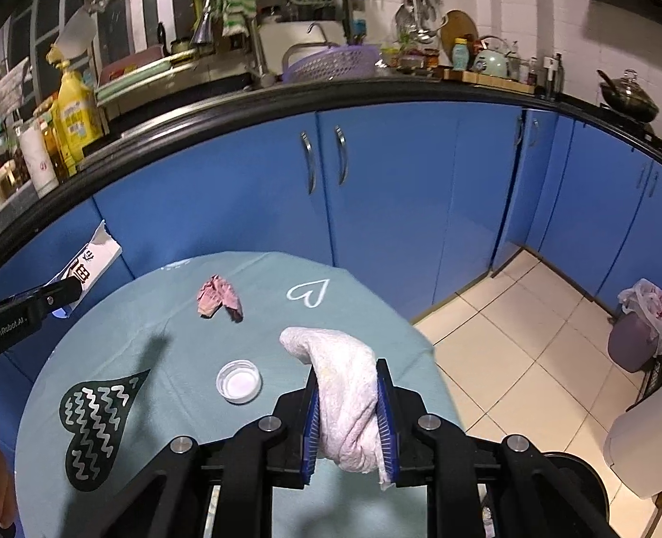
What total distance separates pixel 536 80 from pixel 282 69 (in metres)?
1.242

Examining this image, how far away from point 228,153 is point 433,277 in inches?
29.08

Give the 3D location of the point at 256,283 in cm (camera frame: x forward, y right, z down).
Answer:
(34.7, -9.0, 1.7)

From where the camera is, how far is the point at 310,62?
0.533 metres

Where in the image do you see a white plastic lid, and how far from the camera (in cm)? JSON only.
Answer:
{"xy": [238, 381], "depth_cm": 23.3}

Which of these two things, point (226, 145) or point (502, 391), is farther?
point (502, 391)

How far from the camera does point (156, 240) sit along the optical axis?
40.3cm

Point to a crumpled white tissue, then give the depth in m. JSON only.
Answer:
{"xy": [344, 390], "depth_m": 0.100}

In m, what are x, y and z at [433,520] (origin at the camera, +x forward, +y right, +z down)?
(0.040, 0.020, 0.051)

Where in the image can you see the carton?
(90, 264)

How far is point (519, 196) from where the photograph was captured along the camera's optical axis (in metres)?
0.936

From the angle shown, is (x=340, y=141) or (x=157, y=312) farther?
(x=340, y=141)

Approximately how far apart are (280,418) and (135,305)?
0.372m

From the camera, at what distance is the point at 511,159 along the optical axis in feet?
2.613

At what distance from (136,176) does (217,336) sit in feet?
0.869

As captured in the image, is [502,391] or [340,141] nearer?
[340,141]

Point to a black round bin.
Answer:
(572, 485)

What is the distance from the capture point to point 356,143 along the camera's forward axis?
503 millimetres

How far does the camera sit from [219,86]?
2.410 ft

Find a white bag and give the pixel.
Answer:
(660, 310)

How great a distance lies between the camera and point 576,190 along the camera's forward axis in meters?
0.885

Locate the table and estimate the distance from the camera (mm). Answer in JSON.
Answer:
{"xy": [169, 333], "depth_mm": 296}

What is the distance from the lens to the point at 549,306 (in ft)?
3.244
